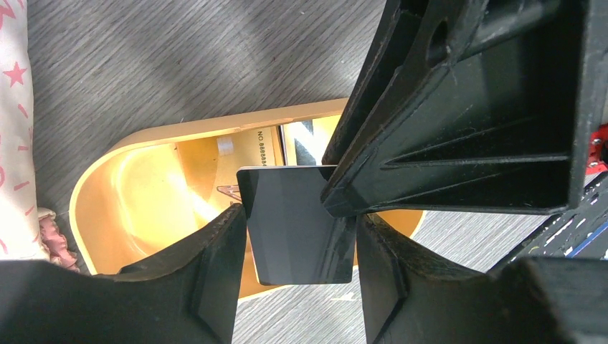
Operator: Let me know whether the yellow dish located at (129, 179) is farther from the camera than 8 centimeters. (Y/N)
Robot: Y.
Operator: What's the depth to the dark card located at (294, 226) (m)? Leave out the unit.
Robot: 0.148
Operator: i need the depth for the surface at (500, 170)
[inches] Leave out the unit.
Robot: 3.9
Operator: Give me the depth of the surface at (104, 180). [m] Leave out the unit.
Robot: 0.160
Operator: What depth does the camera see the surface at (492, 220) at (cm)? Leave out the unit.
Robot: 28.2
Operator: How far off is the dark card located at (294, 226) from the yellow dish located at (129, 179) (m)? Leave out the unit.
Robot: 0.100
